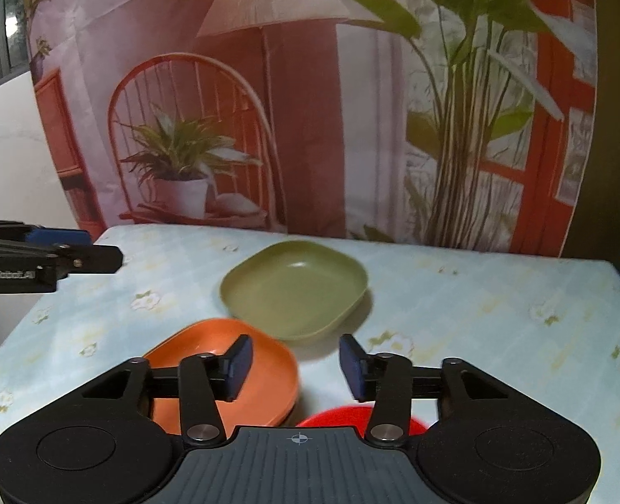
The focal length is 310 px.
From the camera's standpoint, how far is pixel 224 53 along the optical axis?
414 millimetres

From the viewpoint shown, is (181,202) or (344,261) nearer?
(344,261)

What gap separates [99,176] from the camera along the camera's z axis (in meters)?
0.654

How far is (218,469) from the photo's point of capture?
0.143 ft

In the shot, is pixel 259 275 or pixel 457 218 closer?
pixel 259 275

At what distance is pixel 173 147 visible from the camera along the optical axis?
1.798ft

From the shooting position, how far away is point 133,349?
308mm

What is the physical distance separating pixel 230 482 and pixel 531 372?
32.0 cm

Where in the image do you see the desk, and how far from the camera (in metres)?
(478, 293), 0.345 metres

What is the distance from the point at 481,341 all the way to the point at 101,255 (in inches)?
14.57

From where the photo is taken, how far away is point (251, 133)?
19.32 inches

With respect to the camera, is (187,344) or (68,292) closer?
(187,344)

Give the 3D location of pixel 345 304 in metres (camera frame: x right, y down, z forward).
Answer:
(0.040, 0.059, 0.344)

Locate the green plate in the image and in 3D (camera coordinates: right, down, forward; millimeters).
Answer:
[294,287], at (-19, 43, 376)

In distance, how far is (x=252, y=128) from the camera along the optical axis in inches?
19.08

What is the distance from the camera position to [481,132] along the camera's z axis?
374 mm

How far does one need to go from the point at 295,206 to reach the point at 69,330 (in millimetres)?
425

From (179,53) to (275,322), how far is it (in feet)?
1.552

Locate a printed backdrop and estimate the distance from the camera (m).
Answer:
(302, 101), 0.436 m

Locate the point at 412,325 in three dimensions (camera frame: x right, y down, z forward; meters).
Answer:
(0.110, 0.078, 0.316)
